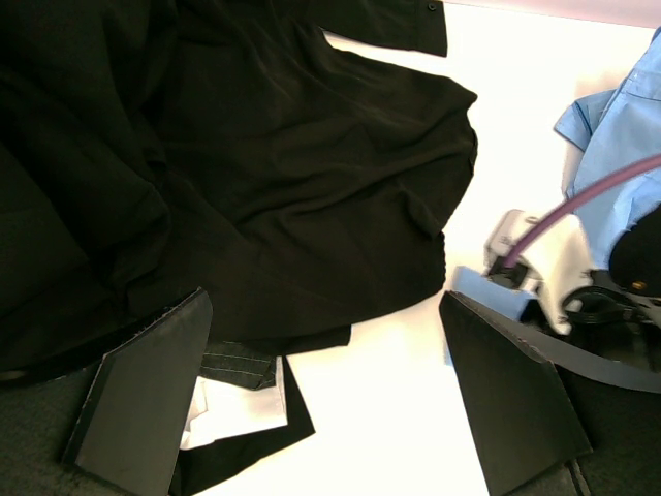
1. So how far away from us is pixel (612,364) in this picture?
Around 8 cm.
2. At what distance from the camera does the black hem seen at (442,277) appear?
The camera is 39 cm from the black hem seen at (442,277).
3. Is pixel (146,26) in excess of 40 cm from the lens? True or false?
false
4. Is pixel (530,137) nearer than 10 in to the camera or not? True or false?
false
